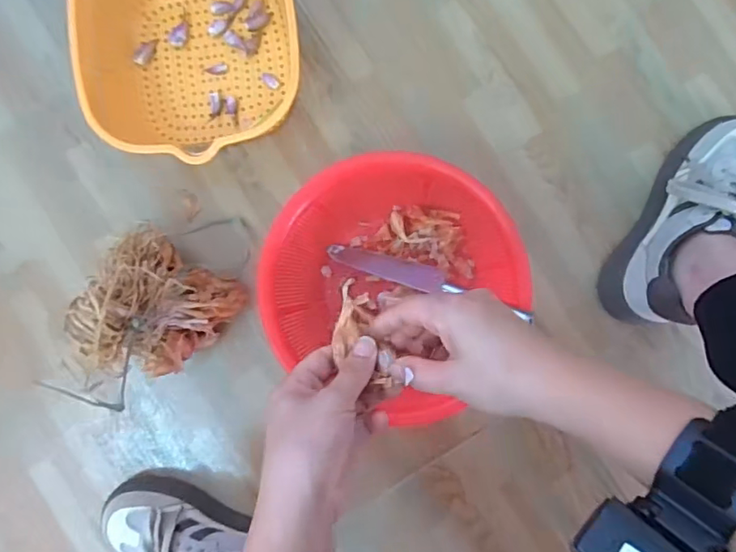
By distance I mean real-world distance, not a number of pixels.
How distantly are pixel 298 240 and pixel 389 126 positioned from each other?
0.583 ft

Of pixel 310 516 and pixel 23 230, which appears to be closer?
pixel 310 516

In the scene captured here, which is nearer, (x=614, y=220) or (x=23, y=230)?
(x=614, y=220)

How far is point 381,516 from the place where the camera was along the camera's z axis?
0.614m

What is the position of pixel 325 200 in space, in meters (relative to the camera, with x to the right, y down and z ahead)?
(-0.043, -0.078, 0.567)

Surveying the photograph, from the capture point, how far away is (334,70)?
628mm

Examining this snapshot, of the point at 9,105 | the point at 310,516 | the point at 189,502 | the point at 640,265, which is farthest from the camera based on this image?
the point at 9,105

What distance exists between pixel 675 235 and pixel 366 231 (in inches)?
12.38

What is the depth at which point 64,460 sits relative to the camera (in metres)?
0.652

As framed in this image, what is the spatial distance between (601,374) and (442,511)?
0.366 metres

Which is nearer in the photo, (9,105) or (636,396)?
(636,396)

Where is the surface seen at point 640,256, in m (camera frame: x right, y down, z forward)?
(0.276, -0.020, 0.546)

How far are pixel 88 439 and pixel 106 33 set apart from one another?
17.94 inches

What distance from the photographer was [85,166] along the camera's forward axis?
65.8 centimetres

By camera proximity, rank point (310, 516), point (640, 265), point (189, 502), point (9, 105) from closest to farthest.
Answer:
1. point (310, 516)
2. point (640, 265)
3. point (189, 502)
4. point (9, 105)

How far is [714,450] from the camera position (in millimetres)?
233

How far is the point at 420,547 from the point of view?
614 mm

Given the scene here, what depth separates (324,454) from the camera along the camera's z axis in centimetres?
29.7

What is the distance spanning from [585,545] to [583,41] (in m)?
0.533

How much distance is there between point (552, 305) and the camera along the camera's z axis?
0.620 metres

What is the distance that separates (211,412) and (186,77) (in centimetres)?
39.2

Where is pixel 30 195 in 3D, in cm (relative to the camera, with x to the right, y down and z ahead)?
(-40.2, -9.6, 66.2)

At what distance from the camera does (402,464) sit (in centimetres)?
61.4
